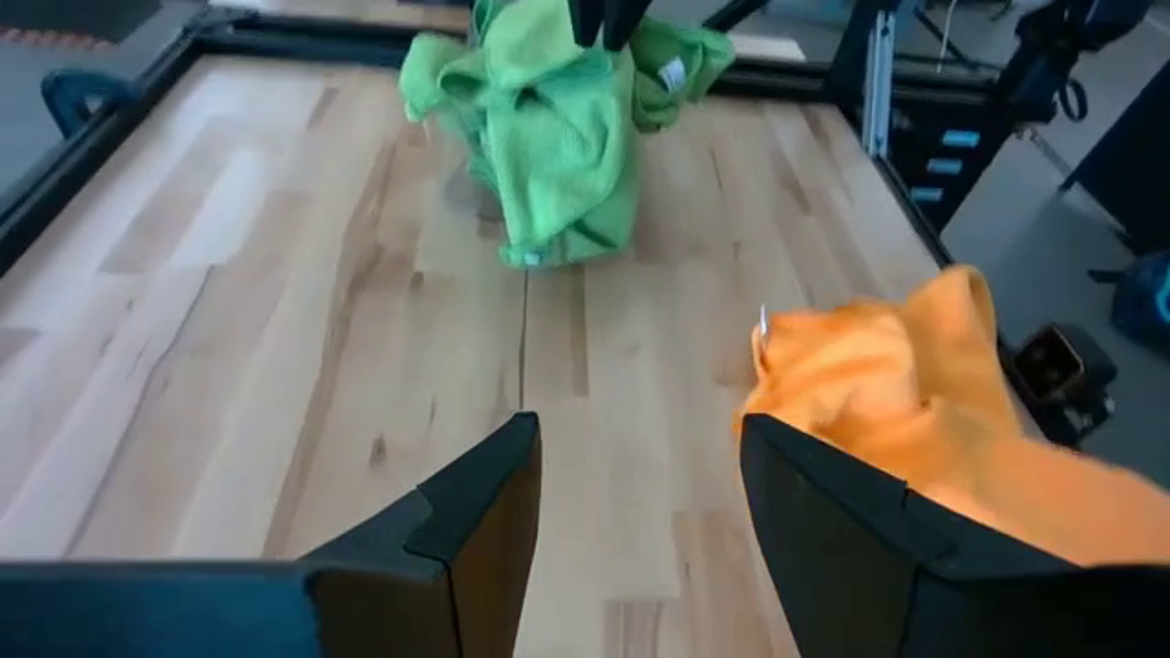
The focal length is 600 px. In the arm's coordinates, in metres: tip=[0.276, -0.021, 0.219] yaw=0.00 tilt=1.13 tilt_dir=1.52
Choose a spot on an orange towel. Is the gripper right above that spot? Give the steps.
Orange towel: at (880, 375)
Spot straight below the gripper: below the picture
Gap right in the picture ≈ 0.185 m
Gap up in the picture ≈ 0.174 m
Picture right, in the arm's axes = (cos(yaw), sin(yaw)) = (cos(0.00), sin(0.00)) = (1.000, 0.000)
Picture up, in the arm's axes = (-sin(yaw), cos(yaw)) = (0.000, 1.000)
Move = gap right × picture right + gap up × picture up = 0.185 × (1.000, 0.000) + 0.174 × (0.000, 1.000) = (0.185, 0.174) m
New position = tip + move = (0.276, -0.021) + (0.185, 0.174) = (0.461, 0.153) m
Length of the move = √(0.185² + 0.174²) = 0.254 m
Lined up (within 0.02 m)? 0.254 ≥ 0.02, so no
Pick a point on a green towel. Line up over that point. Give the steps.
Green towel: at (545, 101)
Spot straight below the gripper: below the picture
Gap right in the picture ≈ -0.033 m
Gap up in the picture ≈ 0.318 m
Picture right, in the arm's axes = (cos(yaw), sin(yaw)) = (cos(0.00), sin(0.00)) = (1.000, 0.000)
Picture up, in the arm's axes = (-sin(yaw), cos(yaw)) = (0.000, 1.000)
Move = gap right × picture right + gap up × picture up = -0.033 × (1.000, 0.000) + 0.318 × (0.000, 1.000) = (-0.033, 0.318) m
New position = tip + move = (0.276, -0.021) + (-0.033, 0.318) = (0.243, 0.297) m
Length of the move = √((-0.033)² + 0.318²) = 0.320 m
Lined up before the move (within 0.02 m)? 0.320 ≥ 0.02, so no
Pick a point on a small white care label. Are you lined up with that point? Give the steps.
Small white care label: at (671, 74)
Spot straight below the gripper: below the picture
Gap right in the picture ≈ 0.057 m
Gap up in the picture ≈ 0.385 m
Picture right, in the arm's axes = (cos(yaw), sin(yaw)) = (cos(0.00), sin(0.00)) = (1.000, 0.000)
Picture up, in the arm's axes = (-sin(yaw), cos(yaw)) = (0.000, 1.000)
Move = gap right × picture right + gap up × picture up = 0.057 × (1.000, 0.000) + 0.385 × (0.000, 1.000) = (0.057, 0.385) m
New position = tip + move = (0.276, -0.021) + (0.057, 0.385) = (0.333, 0.364) m
Length of the move = √(0.057² + 0.385²) = 0.389 m
Lined up (within 0.02 m)? 0.389 ≥ 0.02, so no
